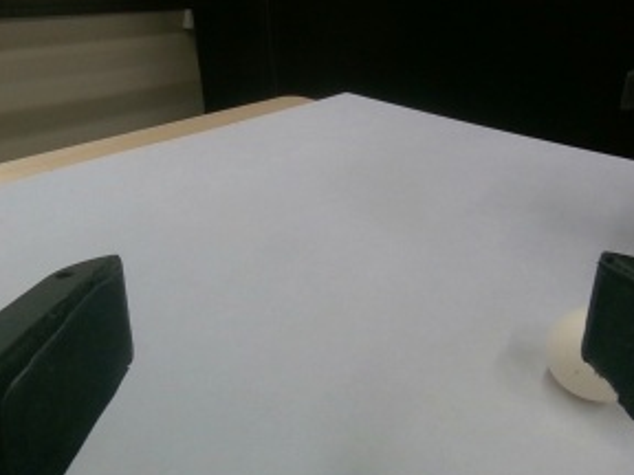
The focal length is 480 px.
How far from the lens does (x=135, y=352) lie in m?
0.221

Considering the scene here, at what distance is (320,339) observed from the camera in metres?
0.236

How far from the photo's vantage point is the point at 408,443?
0.616ft

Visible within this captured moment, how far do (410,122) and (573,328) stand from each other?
388mm

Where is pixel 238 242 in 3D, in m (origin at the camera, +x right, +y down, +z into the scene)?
(-0.051, 0.004, 0.309)

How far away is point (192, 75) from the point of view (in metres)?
1.785

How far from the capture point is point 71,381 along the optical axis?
6.8 cm

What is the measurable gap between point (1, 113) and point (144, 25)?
53.6cm

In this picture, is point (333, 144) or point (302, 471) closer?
point (302, 471)

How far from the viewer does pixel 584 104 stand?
81.1 cm

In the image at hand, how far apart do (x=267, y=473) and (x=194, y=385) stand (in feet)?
0.174

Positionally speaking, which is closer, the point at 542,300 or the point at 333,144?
the point at 542,300

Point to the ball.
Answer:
[575,359]

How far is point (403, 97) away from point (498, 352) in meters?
0.970

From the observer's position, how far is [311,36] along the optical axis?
1.320m

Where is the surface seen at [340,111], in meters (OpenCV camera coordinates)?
(0.027, -0.151, 0.573)

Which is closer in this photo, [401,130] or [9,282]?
[9,282]

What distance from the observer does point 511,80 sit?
0.898 m
